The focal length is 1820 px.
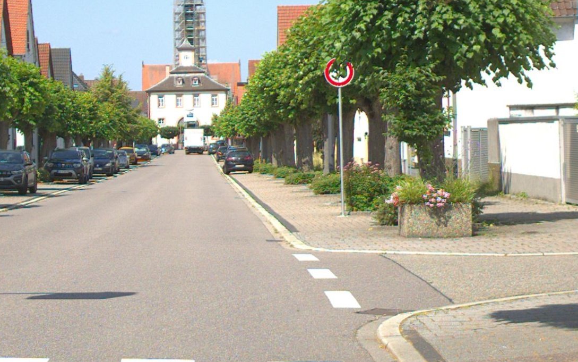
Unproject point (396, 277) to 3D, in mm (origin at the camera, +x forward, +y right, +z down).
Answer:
(20156, 1183, 1057)

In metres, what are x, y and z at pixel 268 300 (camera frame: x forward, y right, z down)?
(17.58, -0.19, 1.14)

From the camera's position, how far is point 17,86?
59.4m

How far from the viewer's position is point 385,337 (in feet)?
48.1

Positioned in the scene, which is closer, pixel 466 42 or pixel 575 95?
pixel 466 42

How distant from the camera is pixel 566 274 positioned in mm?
20324

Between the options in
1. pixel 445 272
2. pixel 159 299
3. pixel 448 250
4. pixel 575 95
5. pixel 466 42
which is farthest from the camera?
pixel 575 95

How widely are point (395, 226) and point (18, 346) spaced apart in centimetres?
1769

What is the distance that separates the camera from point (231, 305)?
55.6ft

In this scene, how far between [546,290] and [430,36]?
11095 mm

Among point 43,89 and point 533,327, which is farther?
point 43,89

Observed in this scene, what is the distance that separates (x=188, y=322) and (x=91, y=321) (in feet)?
2.77

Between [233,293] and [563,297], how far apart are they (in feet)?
10.7

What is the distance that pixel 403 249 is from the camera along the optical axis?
26062mm

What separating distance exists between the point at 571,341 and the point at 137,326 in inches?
145

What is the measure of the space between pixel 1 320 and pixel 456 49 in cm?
1471

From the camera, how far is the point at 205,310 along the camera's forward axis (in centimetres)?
1638

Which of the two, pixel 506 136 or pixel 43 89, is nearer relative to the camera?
pixel 506 136

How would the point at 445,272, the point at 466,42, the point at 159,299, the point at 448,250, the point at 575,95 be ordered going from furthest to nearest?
1. the point at 575,95
2. the point at 466,42
3. the point at 448,250
4. the point at 445,272
5. the point at 159,299

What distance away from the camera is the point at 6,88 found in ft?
194

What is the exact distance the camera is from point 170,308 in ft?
54.3

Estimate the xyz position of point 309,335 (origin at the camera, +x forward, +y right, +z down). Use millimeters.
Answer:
(14449, 164, 1219)

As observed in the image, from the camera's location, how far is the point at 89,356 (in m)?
13.0
